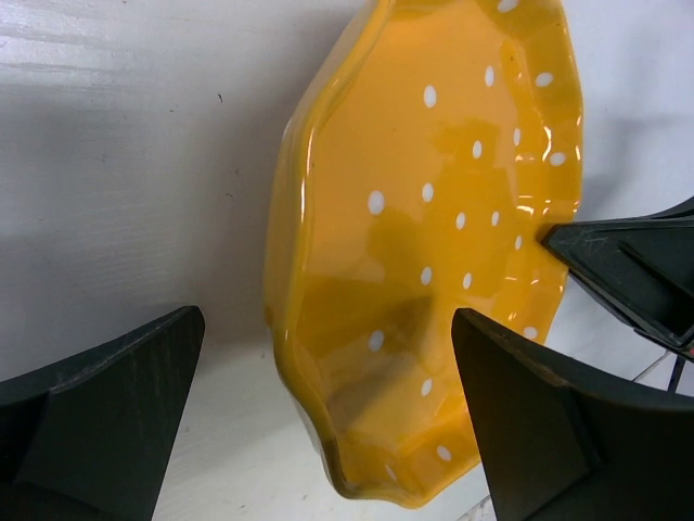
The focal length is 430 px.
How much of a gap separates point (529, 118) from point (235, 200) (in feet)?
0.495

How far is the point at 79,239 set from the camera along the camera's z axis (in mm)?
121

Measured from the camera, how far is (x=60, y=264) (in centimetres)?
12.0

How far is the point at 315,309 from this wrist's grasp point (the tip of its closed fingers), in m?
0.015

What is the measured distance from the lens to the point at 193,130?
0.435 feet

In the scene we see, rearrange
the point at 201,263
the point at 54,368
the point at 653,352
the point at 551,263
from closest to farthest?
the point at 54,368 → the point at 201,263 → the point at 551,263 → the point at 653,352

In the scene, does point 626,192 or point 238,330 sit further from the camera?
point 626,192

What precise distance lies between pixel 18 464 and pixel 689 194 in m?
0.588

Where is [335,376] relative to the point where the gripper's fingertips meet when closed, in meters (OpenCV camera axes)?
(0.003, 0.026, 0.021)

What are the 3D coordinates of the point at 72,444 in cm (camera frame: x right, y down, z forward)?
(-5.1, 3.3, 7.9)

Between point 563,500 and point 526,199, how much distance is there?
0.561 feet

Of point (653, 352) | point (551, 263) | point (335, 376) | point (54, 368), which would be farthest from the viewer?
point (653, 352)

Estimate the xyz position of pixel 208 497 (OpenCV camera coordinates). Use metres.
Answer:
(-0.055, 0.095, 0.174)

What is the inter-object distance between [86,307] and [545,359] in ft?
0.420

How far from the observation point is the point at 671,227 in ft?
0.679

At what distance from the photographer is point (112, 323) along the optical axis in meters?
0.133

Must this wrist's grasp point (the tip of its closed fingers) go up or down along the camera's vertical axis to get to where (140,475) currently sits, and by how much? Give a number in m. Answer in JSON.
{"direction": "down", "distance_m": 0.035}

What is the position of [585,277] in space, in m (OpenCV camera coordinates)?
(0.126, 0.005, 0.218)

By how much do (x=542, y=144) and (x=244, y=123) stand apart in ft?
0.500

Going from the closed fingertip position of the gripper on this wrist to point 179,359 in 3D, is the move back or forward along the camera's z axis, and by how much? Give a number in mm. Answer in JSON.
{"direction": "back", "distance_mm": 20}

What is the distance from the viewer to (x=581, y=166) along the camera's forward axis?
210 mm

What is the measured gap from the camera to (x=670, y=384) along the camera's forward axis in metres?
0.614

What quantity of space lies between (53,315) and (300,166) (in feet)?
0.281

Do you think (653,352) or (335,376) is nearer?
(335,376)

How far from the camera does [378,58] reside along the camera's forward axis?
156 mm

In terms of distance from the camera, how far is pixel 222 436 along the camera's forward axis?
17.0 cm

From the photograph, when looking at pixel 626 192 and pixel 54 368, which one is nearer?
pixel 54 368
